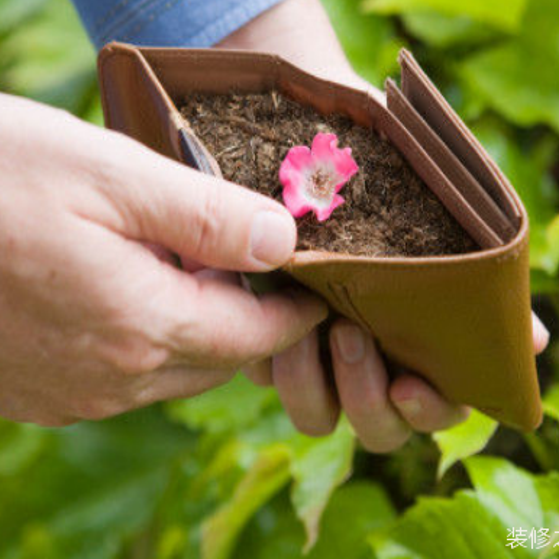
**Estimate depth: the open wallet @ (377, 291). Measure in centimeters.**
32.8

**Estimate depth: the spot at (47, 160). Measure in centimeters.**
32.6

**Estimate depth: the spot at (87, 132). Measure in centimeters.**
32.8

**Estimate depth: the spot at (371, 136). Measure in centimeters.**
34.8

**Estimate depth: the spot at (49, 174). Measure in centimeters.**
32.5

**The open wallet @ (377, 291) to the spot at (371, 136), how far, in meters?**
0.048

